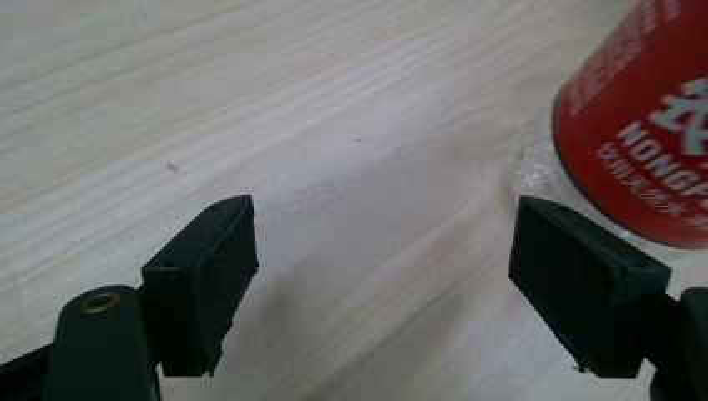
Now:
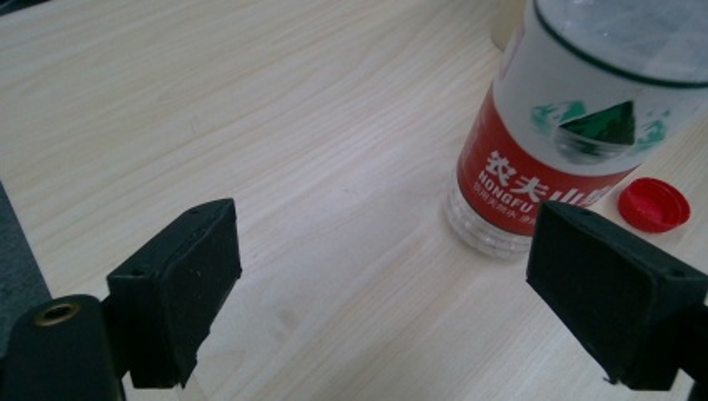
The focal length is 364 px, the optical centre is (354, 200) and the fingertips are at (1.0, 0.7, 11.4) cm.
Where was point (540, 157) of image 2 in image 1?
out of view
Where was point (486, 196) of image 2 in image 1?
[626, 171]
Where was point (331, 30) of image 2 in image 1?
out of view
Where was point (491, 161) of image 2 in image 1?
[676, 101]
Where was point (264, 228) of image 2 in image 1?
[228, 185]
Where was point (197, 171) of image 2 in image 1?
[135, 88]
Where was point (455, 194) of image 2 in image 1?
[523, 161]
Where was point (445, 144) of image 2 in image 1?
[508, 86]
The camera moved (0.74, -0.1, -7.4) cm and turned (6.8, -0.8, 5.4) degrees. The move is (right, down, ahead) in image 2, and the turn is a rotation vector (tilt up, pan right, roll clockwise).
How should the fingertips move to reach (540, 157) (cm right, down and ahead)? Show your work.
Same point in image 1: out of view, so can't triangulate
Depth ≈ 12.6 cm
Right of the camera = (x - centre x) · depth / focal length = (540 - 354) · 12.6 / 364 = 6.4 cm
Down from the camera = (y - centre y) · depth / focal length = (157 - 200) · 12.6 / 364 = -1.5 cm
From the fingertips = (right, down, depth) - fingertips = (6.4, -1.5, 12.6) - (1.0, 0.7, 11.4) = (5.4, -2.2, 1.2) cm
Between the fingers? no
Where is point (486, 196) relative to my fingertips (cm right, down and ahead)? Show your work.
Same point in image 1: (626, 171)
Lens distortion: small
Without the rotation = (626, 171) rotated by (-6.8, 0.8, -5.4) degrees = (630, 188)
Disparity in x = 630 - 486 = 144 px
Pixels from centre = 630 - 354 = 276 px
Depth = (focal length · move right - pixels from centre · move ahead) / disparity = (364 · 0.74 - 276 · (-7.4)) / 144 = (269.36 - (-2042.4)) / 144 = 2311.76 / 144 = 16.1 cm
Right of the camera = (x - centre x) · depth / focal length = (486 - 354) · 16.1 / 364 = 5.8 cm
Down from the camera = (y - centre y) · depth / focal length = (196 - 200) · 16.1 / 364 = -0.2 cm
From the fingertips = (right, down, depth) - fingertips = (5.8, -0.2, 16.1) - (1.0, 0.7, 11.4) = (4.8, -0.9, 4.7) cm
Between the fingers? no
